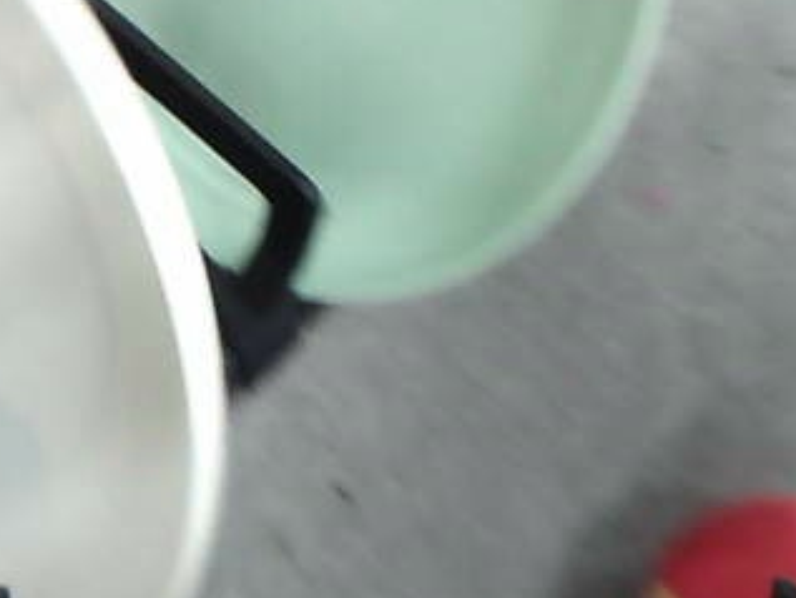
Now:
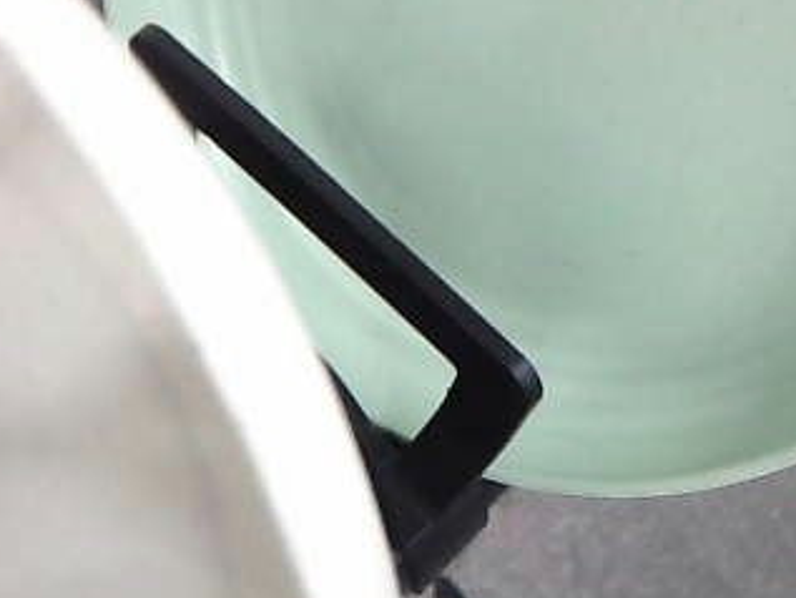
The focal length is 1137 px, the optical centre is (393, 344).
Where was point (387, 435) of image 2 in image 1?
[227, 271]
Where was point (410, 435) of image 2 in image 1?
[242, 273]
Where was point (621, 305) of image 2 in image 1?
[388, 165]
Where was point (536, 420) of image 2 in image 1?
[331, 254]
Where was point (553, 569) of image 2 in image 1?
[354, 378]
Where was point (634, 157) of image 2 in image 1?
[390, 56]
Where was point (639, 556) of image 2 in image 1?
[417, 368]
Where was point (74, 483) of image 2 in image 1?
[5, 216]
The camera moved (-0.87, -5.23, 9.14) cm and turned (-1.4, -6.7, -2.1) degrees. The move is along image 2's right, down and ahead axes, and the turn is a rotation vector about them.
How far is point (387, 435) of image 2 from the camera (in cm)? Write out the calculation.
Match in image 1: (227, 271)
Lens distortion: small
Corrected for the turn = (227, 271) rotated by (1.4, 6.7, 2.1) degrees = (364, 240)
Disparity in y = 240 - 435 = -195 px
Pixels from centre = 240 - 344 = -104 px
Depth = (focal length · move down - pixels from centre · move ahead) / disparity = (1137 · (-5.23) - (-104) · 9.14) / (-195) = (-5946.51 - (-950.56)) / (-195) = -4995.95 / (-195) = 25.6 cm
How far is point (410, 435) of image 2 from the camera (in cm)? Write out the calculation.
Match in image 1: (242, 273)
Lens distortion: small
Corrected for the turn = (242, 273) rotated by (1.4, 6.7, 2.1) degrees = (379, 243)
Disparity in y = 243 - 435 = -192 px
Pixels from centre = 243 - 344 = -101 px
Depth = (focal length · move down - pixels from centre · move ahead) / disparity = (1137 · (-5.23) - (-101) · 9.14) / (-192) = (-5946.51 - (-923.14)) / (-192) = -5023.37 / (-192) = 26.2 cm
